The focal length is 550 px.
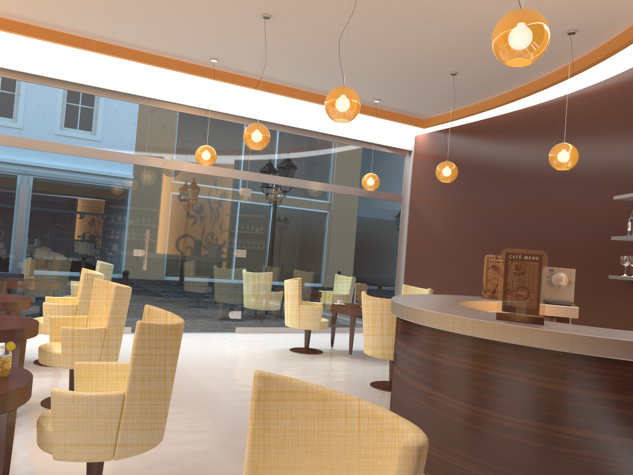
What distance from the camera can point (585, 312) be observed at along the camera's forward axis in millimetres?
6741

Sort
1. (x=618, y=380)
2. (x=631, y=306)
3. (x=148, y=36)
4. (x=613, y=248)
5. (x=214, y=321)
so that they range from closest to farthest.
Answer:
(x=618, y=380)
(x=631, y=306)
(x=613, y=248)
(x=148, y=36)
(x=214, y=321)

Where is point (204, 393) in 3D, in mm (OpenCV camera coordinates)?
(-1051, 1471, 5166)

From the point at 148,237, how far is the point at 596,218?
20.0 feet

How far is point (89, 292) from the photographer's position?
229 inches

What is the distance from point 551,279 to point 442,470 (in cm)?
255

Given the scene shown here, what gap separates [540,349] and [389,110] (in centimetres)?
731

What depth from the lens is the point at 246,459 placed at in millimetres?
1677

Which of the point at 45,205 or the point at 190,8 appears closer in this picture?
the point at 190,8

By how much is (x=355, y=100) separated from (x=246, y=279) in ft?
16.8

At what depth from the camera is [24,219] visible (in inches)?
291

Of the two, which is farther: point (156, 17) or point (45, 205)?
point (45, 205)

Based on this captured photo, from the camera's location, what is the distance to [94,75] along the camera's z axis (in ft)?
25.4

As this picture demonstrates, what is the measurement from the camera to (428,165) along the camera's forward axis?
33.2 ft

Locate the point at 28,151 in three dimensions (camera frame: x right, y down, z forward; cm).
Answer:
(-390, -116, 741)

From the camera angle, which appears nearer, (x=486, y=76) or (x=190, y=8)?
(x=190, y=8)

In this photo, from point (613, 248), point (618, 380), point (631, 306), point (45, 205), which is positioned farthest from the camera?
point (45, 205)

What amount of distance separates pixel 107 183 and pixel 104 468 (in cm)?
536

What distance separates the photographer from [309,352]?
25.2 ft

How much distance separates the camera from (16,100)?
7.34 metres

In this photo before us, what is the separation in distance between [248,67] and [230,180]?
5.96 ft

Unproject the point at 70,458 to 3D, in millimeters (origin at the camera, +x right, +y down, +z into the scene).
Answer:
(-1137, 1020, 2530)

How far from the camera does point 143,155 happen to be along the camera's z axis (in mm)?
8149
